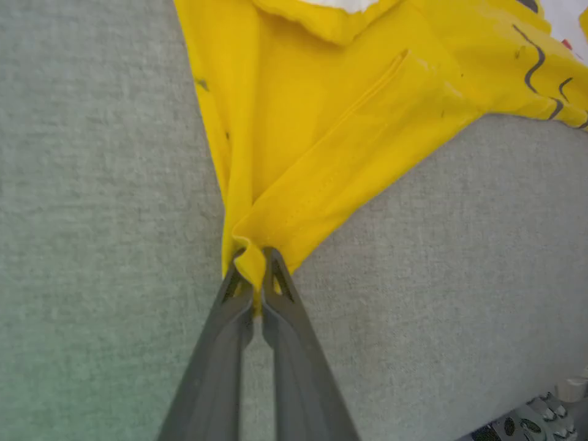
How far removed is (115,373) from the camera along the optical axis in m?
0.080

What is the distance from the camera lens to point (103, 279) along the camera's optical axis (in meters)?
0.079

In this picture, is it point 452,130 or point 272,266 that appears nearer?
point 272,266

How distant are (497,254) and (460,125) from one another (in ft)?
0.218

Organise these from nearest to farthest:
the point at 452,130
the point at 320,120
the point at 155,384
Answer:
the point at 155,384
the point at 320,120
the point at 452,130

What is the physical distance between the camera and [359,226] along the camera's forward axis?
0.118 meters

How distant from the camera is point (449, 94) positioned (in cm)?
13.1

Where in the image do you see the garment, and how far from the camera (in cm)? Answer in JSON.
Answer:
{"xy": [320, 154], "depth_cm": 10.3}

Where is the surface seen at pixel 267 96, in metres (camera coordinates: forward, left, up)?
(0.102, 0.009, 0.043)

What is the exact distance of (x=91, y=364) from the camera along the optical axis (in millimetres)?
78

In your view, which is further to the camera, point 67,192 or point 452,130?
point 452,130

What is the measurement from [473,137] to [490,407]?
133 millimetres

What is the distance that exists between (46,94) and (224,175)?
0.054m

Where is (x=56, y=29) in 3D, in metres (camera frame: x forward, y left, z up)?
(0.078, 0.068, 0.055)

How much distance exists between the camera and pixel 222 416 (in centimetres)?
5.3

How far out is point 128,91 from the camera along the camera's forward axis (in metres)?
0.084

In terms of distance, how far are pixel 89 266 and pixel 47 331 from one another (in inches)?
0.77

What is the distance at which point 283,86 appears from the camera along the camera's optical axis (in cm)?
10.4
